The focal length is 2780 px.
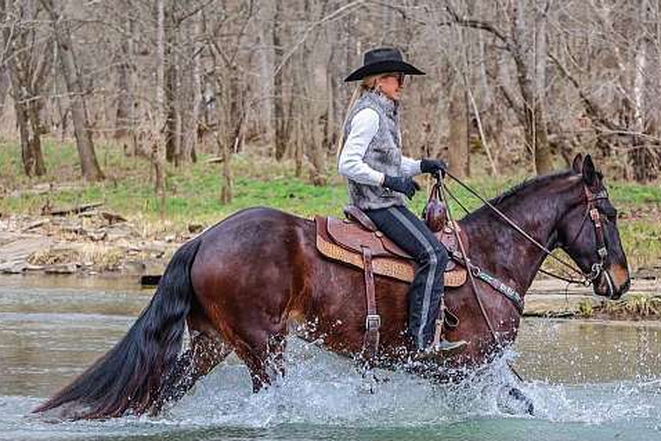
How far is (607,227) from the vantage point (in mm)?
18559

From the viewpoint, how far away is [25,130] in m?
70.7

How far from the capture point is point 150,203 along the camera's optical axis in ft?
190

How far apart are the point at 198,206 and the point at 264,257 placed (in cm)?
4145

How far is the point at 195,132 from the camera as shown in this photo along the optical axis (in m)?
75.9

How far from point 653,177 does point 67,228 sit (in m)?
16.1

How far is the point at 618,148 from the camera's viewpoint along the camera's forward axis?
59.6 meters

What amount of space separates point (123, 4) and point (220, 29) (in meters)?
3.60

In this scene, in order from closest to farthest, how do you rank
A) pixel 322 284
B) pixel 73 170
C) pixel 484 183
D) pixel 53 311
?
pixel 322 284 → pixel 53 311 → pixel 484 183 → pixel 73 170

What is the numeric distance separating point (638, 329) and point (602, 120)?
3006 cm

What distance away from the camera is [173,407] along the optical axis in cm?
1711

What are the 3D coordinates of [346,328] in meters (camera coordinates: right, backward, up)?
(0.10, -16.98, -0.66)

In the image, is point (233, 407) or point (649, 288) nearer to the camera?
point (233, 407)

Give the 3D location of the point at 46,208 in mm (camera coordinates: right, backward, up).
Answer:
(-5667, -55440, 248)

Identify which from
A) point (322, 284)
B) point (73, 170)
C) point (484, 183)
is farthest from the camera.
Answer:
point (73, 170)

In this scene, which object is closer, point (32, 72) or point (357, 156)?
point (357, 156)

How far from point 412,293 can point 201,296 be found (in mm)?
1384

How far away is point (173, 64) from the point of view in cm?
6534

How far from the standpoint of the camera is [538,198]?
60.8 ft

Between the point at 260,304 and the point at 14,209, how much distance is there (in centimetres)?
4019

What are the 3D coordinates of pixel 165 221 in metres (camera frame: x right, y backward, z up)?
(-3.03, -50.95, -0.03)

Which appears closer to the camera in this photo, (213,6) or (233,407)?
(233,407)

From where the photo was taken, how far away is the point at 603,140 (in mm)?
60967
